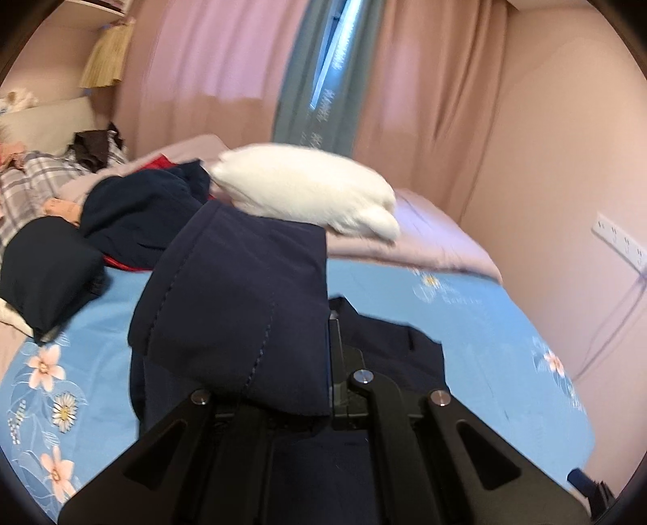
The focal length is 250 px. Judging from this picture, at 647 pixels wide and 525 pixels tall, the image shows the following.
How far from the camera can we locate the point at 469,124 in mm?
1147

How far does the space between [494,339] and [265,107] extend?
4.360ft

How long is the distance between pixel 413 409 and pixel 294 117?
1.296 meters

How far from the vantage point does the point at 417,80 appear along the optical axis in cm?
100.6

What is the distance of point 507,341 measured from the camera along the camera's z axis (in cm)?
50.3

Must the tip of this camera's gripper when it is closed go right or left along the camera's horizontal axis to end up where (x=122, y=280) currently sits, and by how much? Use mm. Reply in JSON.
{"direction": "left", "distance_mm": 438}

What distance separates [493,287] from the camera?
740 mm

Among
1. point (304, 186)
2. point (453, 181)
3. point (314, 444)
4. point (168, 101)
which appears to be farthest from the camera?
point (453, 181)

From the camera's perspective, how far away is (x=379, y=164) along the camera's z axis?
4.218 feet

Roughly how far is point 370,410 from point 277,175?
621 millimetres

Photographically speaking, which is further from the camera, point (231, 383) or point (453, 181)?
point (453, 181)

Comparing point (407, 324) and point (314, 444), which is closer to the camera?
point (314, 444)

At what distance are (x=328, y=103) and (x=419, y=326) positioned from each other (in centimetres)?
112.2

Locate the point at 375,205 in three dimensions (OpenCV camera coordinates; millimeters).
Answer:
(144, -163, 666)

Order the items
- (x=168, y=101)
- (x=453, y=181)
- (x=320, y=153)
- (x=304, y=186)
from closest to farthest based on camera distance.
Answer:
(x=304, y=186) → (x=320, y=153) → (x=168, y=101) → (x=453, y=181)

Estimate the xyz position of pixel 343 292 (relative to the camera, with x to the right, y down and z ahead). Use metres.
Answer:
(0.045, 0.064, 0.566)

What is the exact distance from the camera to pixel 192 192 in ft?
1.666

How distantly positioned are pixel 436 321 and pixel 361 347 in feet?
0.771

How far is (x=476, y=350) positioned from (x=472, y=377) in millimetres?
91

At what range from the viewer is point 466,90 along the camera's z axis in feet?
3.313

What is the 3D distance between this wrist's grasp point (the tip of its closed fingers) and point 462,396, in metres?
0.401

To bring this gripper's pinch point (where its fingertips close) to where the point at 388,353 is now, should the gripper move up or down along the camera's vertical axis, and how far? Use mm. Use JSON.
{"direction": "down", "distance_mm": 124}

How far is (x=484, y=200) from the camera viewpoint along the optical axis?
4.217 feet

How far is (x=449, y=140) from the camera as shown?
3.923 feet

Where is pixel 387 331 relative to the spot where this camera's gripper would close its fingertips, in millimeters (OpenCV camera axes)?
(123, 96, 332)

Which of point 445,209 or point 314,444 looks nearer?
point 314,444

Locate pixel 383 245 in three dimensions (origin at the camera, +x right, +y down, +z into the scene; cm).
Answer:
(17.0, -5.4, 70.2)
